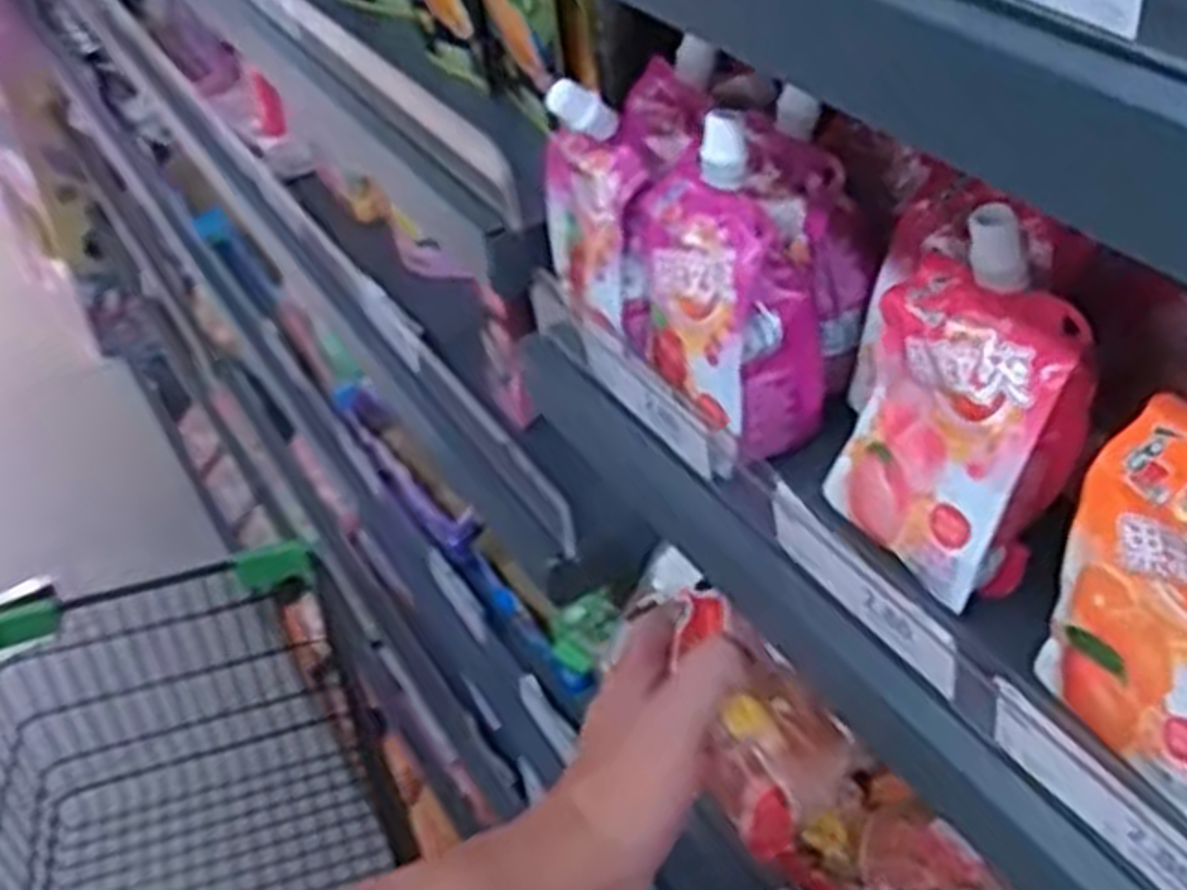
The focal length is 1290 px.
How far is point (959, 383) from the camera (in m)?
0.44
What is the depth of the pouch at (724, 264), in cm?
54.8
